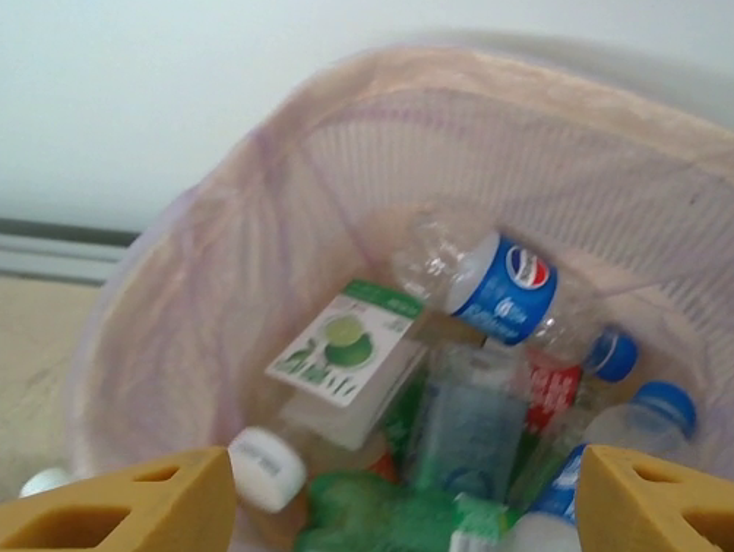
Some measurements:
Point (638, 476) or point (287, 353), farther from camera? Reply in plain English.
I'd go with point (287, 353).
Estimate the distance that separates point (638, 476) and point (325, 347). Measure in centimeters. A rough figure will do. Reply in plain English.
Approximately 25 cm.
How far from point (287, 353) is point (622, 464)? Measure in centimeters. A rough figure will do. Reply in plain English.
Looks like 25 cm.
